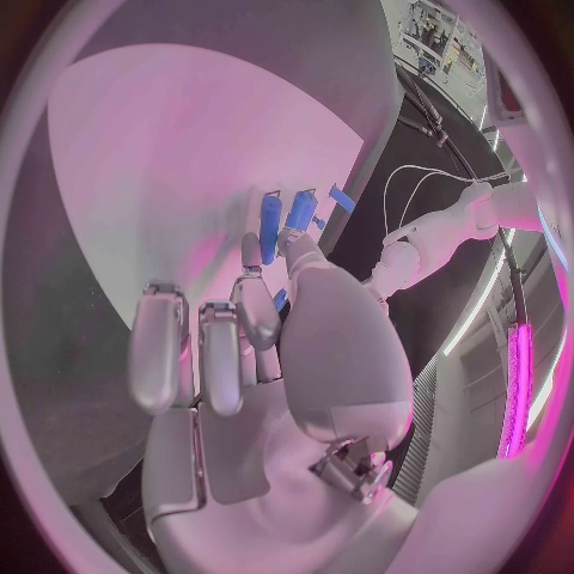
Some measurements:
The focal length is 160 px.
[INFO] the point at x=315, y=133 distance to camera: 13 cm
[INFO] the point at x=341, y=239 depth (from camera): 78 cm
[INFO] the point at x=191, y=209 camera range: 8 cm
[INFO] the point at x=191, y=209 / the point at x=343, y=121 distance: 19 cm
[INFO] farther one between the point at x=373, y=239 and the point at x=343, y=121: the point at x=373, y=239
